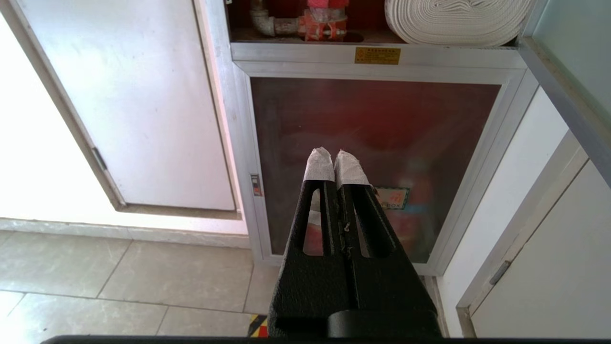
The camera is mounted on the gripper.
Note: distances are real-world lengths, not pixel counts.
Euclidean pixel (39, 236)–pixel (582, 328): 197.3cm
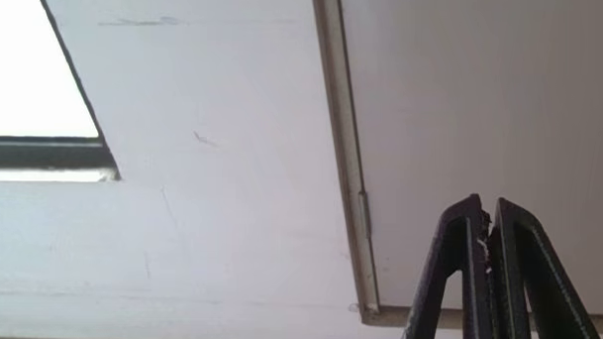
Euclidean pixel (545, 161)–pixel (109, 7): 71.6cm
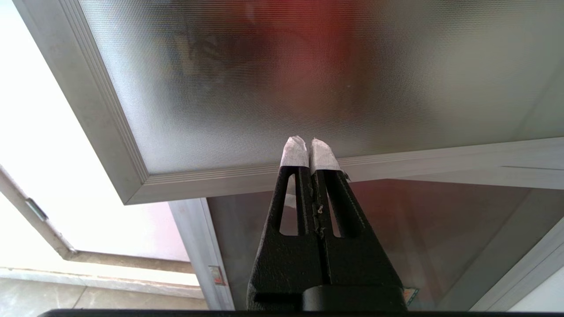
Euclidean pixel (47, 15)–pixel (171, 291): 118.7cm
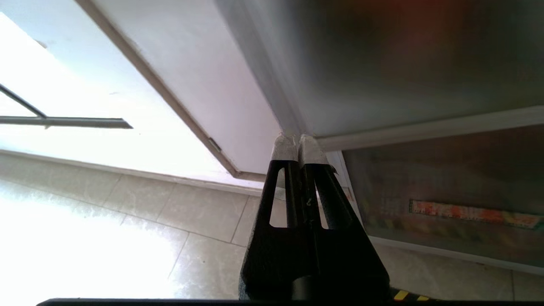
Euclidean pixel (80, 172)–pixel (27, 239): 62.3cm
